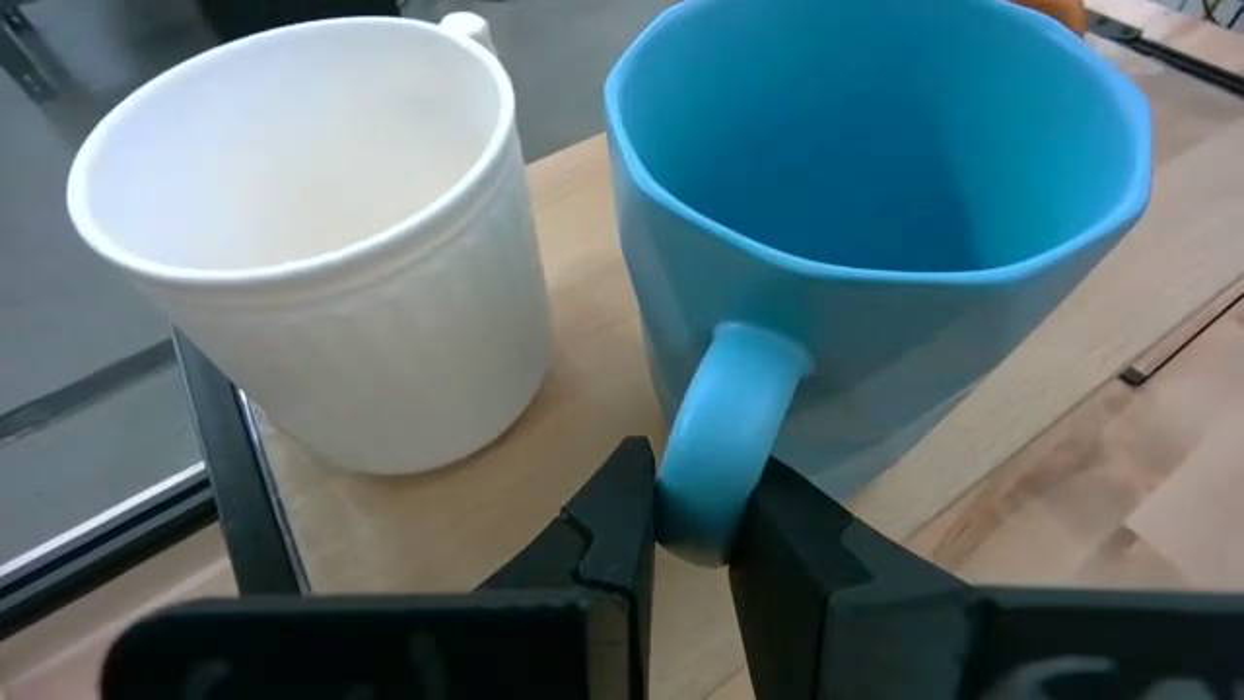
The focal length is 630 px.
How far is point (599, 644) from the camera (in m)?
0.04
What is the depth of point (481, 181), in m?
0.13
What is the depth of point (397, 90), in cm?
16.4
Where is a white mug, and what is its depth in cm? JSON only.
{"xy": [300, 201], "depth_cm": 17.1}
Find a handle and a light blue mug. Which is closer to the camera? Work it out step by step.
Handle: pixel (753, 366), depth ≈ 9.4 cm
Light blue mug: pixel (883, 152), depth ≈ 15.5 cm
Depths: 9.4 < 15.5
Closer to the camera: handle
